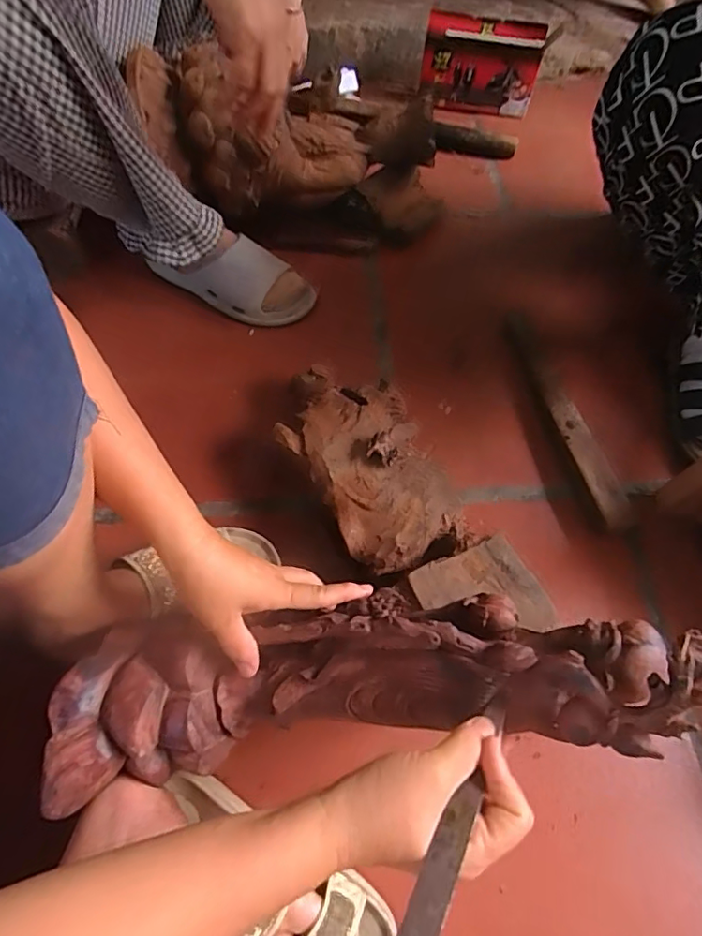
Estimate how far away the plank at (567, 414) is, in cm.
68.2
